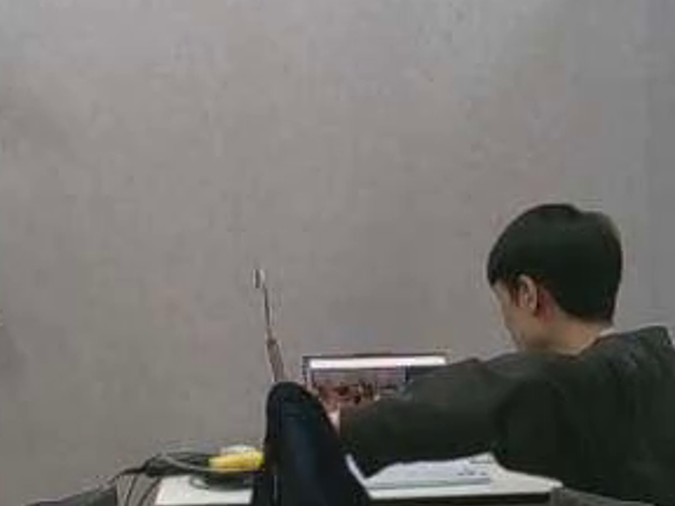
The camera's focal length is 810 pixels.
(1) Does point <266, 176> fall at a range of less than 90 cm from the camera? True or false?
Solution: false
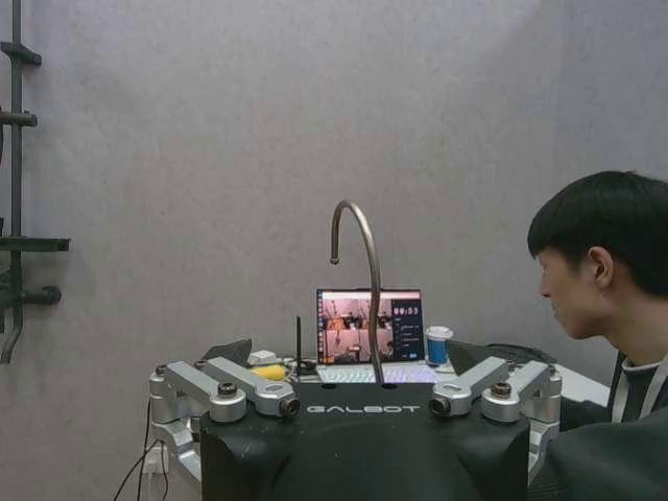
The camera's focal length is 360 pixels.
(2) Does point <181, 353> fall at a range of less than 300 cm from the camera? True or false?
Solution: true
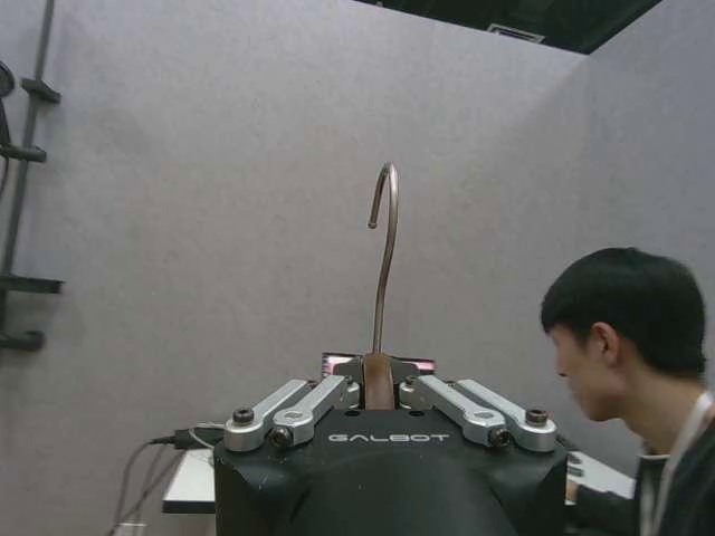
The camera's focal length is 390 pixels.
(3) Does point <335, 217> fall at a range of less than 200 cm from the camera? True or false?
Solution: true
